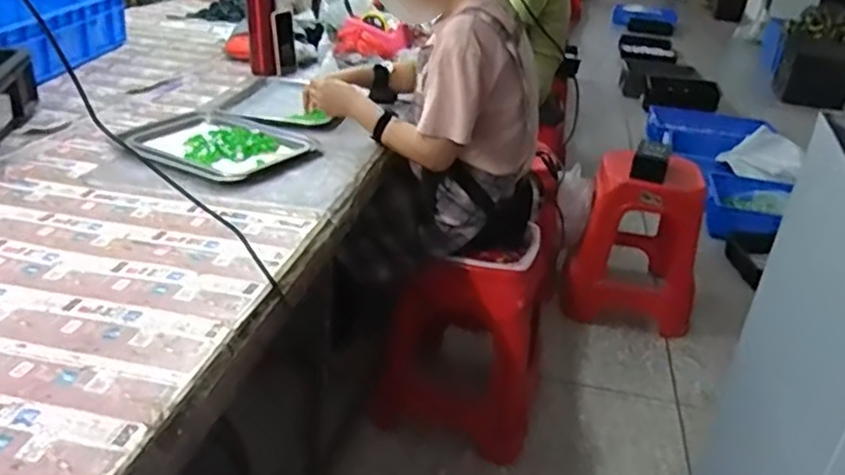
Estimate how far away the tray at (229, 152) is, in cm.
128.4
